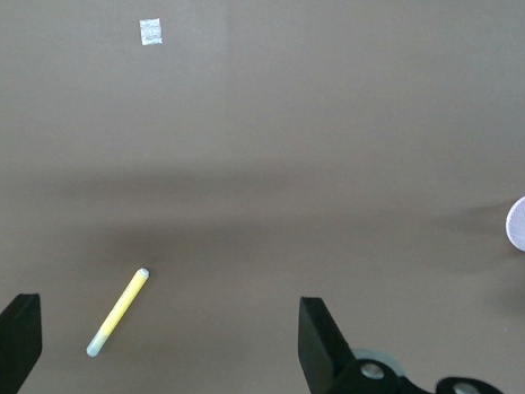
the small pale scrap seen at (151, 33) vertical misalignment, end effector frame ... Up 15.8cm
the small pale scrap seen at (151, 33) distance along gripper axis ... 37.4cm
side shift to align with the small pale scrap seen at (151, 33) ... Left 4.7cm
